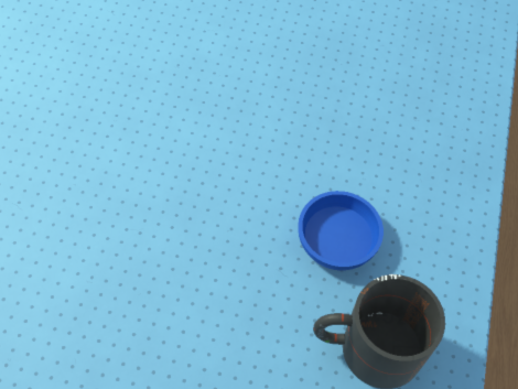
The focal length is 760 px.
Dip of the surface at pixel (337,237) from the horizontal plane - 0 deg
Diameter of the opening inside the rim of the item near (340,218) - 0.07 meters
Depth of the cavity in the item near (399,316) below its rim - 0.08 meters
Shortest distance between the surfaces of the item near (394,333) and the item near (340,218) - 0.04 meters
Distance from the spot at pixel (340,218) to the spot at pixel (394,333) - 0.13 meters
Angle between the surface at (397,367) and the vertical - 0 deg
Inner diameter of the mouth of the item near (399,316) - 0.07 meters
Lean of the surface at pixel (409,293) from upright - 0 deg
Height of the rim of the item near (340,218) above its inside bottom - 0.02 meters
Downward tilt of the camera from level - 60 deg
